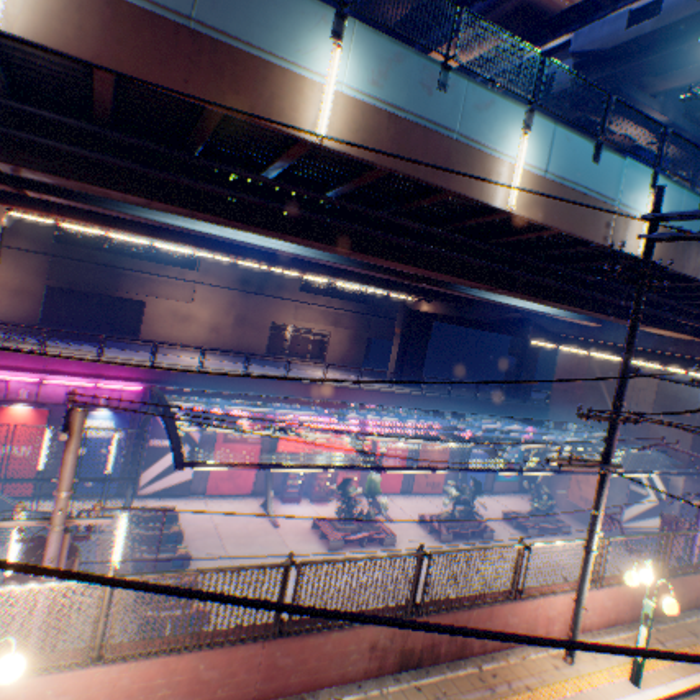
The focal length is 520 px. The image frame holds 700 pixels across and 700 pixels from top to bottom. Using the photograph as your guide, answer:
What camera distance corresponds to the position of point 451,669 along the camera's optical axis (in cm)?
1011

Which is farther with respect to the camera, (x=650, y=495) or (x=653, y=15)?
(x=650, y=495)

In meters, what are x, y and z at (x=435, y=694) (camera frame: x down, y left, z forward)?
(5.95, -1.55, 9.44)

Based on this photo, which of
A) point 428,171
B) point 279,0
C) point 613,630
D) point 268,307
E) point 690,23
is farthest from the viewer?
point 268,307

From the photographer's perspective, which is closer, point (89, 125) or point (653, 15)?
point (89, 125)

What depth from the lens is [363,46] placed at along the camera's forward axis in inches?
395

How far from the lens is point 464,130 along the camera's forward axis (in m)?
11.3

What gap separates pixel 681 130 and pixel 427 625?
4350cm

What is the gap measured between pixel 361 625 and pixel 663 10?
31.8 metres

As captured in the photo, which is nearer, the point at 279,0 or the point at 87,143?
the point at 279,0

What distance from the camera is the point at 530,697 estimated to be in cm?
963

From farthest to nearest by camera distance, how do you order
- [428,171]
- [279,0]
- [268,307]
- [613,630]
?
[268,307] → [613,630] → [428,171] → [279,0]

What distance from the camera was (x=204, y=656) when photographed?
8.27 meters

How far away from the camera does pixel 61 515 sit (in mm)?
9170

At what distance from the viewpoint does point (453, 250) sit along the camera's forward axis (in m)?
15.7

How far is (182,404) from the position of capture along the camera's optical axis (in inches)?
923

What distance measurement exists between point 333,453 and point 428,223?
22036 mm

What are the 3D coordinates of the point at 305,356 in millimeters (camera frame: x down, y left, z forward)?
(466, 4407, 57401)

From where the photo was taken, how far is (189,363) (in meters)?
38.7

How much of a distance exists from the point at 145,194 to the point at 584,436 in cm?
3415

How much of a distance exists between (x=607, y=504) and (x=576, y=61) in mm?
30146

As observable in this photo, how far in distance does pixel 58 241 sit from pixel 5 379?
22.9m

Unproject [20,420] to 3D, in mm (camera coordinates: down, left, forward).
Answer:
(3220, 15577, 27538)
